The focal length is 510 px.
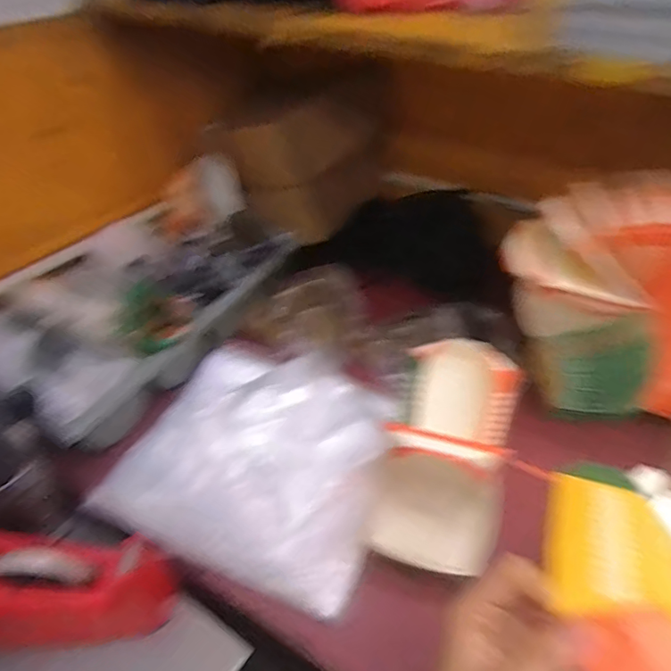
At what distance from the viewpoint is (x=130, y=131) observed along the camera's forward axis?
1.05 metres

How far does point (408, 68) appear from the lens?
0.85 metres

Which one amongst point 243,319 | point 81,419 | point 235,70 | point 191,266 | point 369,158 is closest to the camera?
point 81,419

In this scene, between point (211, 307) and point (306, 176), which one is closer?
point (211, 307)

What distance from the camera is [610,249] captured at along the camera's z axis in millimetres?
493

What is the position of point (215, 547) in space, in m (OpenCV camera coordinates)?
(-0.130, 0.230, 0.554)

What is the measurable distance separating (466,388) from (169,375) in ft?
1.33

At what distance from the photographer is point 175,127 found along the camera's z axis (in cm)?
113.8

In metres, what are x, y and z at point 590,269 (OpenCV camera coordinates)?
(0.254, -0.065, 0.508)

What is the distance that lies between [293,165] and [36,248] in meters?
0.71

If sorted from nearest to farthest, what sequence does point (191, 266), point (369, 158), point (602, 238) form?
point (602, 238)
point (191, 266)
point (369, 158)

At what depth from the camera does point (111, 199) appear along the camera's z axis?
113.8 centimetres

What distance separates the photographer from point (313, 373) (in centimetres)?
71.1

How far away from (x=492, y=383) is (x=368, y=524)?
201 millimetres

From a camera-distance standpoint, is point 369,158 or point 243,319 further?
point 369,158

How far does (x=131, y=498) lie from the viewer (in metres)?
0.59

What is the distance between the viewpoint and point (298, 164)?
83.5cm

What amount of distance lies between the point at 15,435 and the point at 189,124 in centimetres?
83.4

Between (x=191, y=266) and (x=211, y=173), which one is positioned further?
(x=211, y=173)

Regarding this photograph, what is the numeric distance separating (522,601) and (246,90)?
1.04 metres

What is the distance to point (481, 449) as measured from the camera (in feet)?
1.43

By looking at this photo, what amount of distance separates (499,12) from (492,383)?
0.42 m

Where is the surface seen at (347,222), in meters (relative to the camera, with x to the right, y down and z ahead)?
(0.022, -0.210, 0.950)
